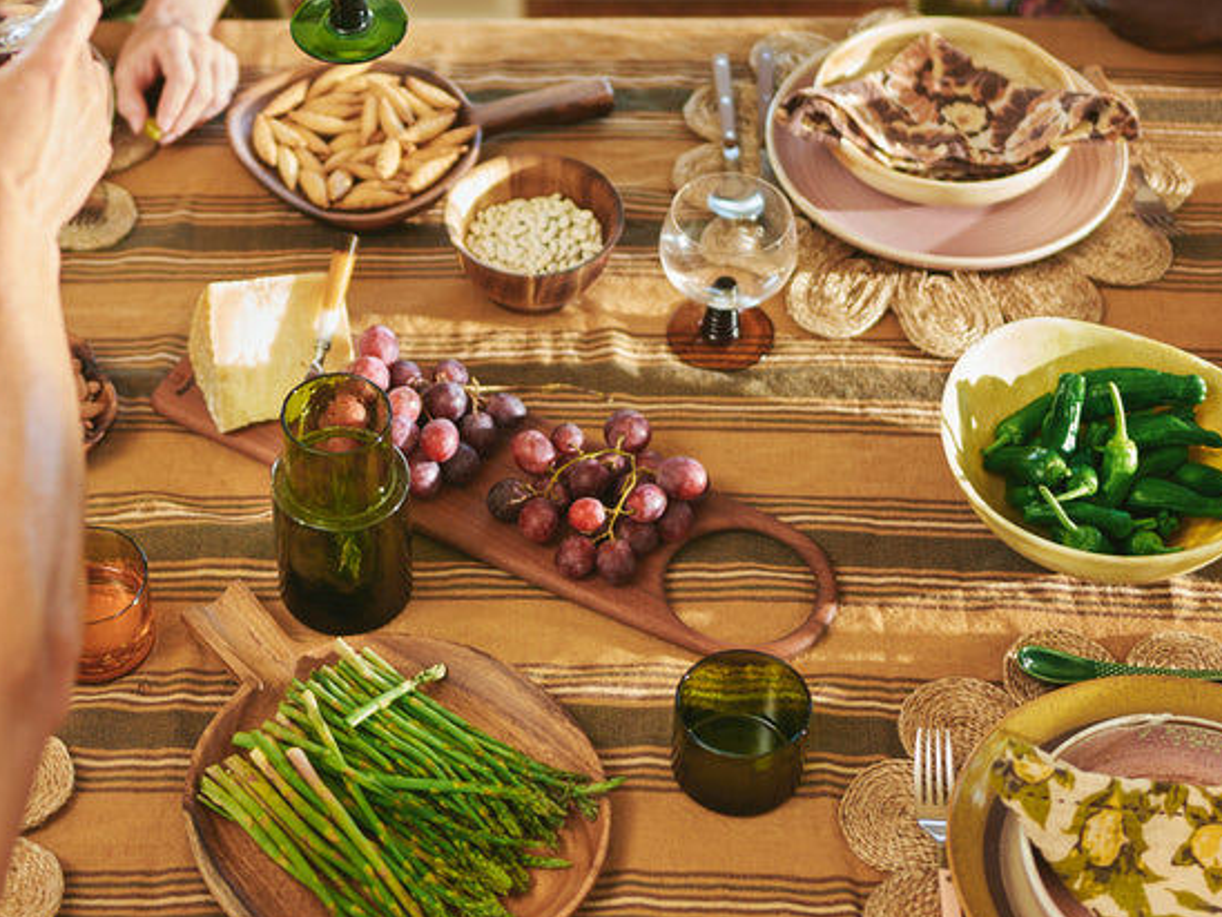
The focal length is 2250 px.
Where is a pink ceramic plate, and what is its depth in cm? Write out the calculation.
Location: (951, 226)
Opposite edges: (783, 188), (1109, 215)
Size in pixels = sqrt((1109 - 783)^2 + (215 - 188)^2) = 327 px
True size: about 24.3 cm
Distance = focal length * true size / size in pixels = 2250 * 24.3 / 327 = 167.2 cm
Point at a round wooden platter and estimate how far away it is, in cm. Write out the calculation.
Location: (282, 893)
Opposite edges: (201, 737), (596, 877)
Size in pixels = sqrt((596 - 201)^2 + (877 - 737)^2) = 419 px
True size: about 25.2 cm
Distance = focal length * true size / size in pixels = 2250 * 25.2 / 419 = 135.3 cm
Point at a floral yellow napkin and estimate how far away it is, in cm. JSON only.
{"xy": [1216, 851], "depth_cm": 125.5}
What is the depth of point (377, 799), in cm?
134.3
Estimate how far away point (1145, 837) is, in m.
1.266
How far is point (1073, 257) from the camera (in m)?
1.662
